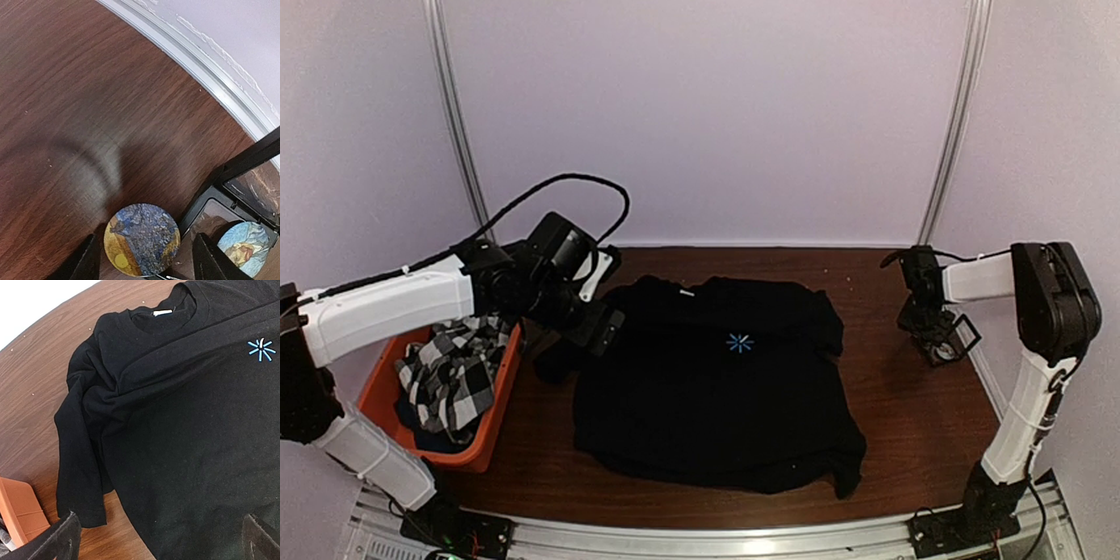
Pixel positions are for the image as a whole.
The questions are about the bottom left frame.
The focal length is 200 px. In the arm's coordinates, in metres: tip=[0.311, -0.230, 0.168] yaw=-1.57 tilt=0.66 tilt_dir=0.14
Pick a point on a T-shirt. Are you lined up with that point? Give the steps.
T-shirt: pixel (212, 426)
Where the gripper would land if lowered vertically: (173, 493)
Error right in the image ≈ 0.053 m
Error up in the image ≈ 0.087 m
Image right, in the arm's axes = (cos(yaw), sin(yaw)) = (cos(-1.57), sin(-1.57)) = (0.001, -1.000)
Image up, in the arm's axes = (-sin(yaw), cos(yaw)) = (1.000, 0.001)
Move = error right * image right + error up * image up = 0.053 * (0.001, -1.000) + 0.087 * (1.000, 0.001) = (0.087, -0.053) m
New position = tip + move = (0.311, -0.230) + (0.087, -0.053) = (0.398, -0.283) m
Distance to move = sqrt(0.087^2 + (-0.053)^2) = 0.102 m
Lined up (within 0.02 m)? 0.102 >= 0.02, so no
